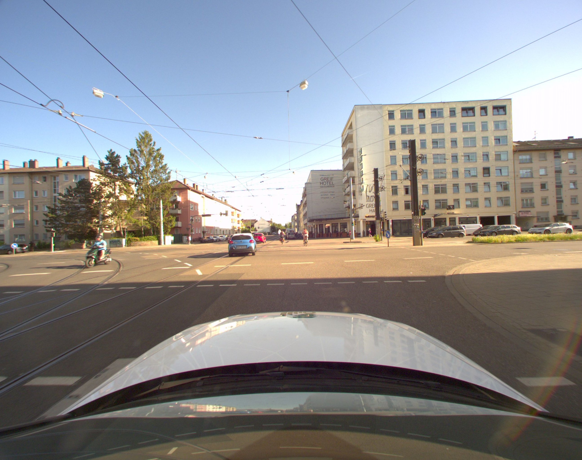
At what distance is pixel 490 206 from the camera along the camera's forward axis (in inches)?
1577

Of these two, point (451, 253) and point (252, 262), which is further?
point (451, 253)

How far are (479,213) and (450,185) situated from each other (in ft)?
24.4

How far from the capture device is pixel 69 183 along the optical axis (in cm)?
4161

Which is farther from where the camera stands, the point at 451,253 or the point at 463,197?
the point at 463,197

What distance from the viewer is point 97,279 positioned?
7.65m

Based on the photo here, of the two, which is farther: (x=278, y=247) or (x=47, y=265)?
(x=278, y=247)

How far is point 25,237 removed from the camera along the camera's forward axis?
136 feet

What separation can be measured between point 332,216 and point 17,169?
69154 millimetres

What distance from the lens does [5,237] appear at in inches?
1644

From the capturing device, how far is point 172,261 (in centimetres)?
1232

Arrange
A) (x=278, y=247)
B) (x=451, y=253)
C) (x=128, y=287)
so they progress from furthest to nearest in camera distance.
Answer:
1. (x=278, y=247)
2. (x=451, y=253)
3. (x=128, y=287)

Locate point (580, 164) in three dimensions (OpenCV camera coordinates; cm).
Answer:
(5301, -1176, 4045)

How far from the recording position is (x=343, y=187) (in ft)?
173

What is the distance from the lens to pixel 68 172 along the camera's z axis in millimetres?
41602

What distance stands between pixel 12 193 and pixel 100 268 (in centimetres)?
5508

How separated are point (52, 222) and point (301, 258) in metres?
48.0

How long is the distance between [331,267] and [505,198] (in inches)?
1940

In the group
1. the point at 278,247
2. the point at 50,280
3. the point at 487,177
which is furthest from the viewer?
the point at 487,177

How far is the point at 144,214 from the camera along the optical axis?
40272 mm

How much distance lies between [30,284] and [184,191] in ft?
148

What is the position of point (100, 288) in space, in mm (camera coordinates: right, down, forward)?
(-5561, 1680, 6218)

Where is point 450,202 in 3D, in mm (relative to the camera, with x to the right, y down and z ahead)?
(28773, -4782, 40168)
